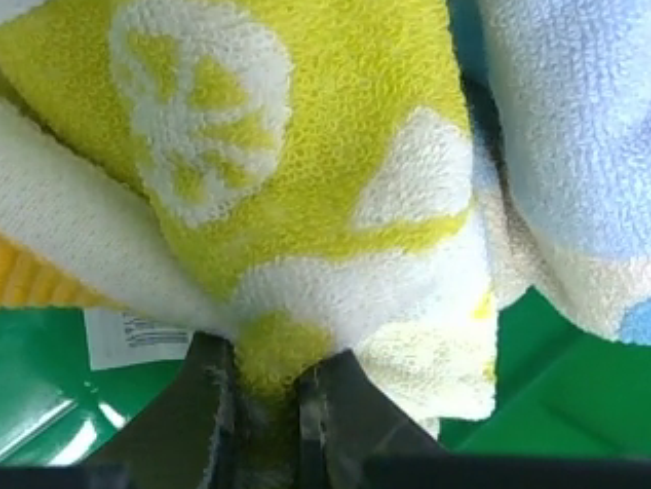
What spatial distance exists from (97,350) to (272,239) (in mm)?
67

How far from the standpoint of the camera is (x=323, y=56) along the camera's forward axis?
0.104 meters

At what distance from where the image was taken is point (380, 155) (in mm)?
111

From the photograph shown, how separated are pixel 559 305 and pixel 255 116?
0.267ft

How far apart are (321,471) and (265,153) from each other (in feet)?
0.146

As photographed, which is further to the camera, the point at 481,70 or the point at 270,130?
the point at 481,70

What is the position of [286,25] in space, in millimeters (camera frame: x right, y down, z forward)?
(-5, -28, 101)

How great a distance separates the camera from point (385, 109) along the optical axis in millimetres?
109

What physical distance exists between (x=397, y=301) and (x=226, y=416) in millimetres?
32

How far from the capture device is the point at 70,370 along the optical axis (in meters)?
0.161

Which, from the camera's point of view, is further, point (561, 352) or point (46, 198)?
point (561, 352)

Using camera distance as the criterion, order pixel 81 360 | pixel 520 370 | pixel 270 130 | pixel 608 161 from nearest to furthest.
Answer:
pixel 270 130
pixel 608 161
pixel 81 360
pixel 520 370

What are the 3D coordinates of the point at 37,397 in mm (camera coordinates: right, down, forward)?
(-57, 30, 159)

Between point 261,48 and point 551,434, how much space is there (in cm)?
15.4

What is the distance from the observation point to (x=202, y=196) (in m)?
0.109

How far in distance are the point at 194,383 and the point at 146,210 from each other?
0.094 feet

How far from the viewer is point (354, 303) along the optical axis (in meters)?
0.113

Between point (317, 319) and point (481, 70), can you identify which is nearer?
point (317, 319)

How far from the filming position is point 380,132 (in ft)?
0.361

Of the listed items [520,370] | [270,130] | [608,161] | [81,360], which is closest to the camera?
[270,130]

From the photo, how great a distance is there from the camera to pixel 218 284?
11.4 centimetres

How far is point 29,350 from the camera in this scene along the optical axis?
15.5 cm

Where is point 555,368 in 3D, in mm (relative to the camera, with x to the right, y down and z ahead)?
(65, 35, 231)
